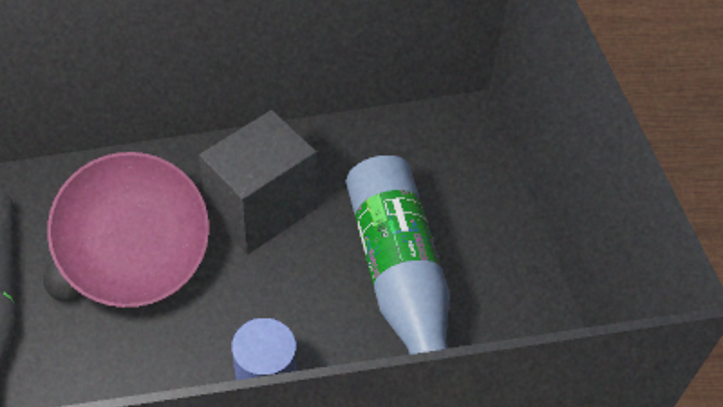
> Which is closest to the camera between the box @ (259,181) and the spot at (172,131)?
Pretty sure it's the box @ (259,181).
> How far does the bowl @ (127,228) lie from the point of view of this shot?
It's about 90.4 cm away.
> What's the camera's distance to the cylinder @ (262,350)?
The cylinder @ (262,350) sits about 82.1 cm away.
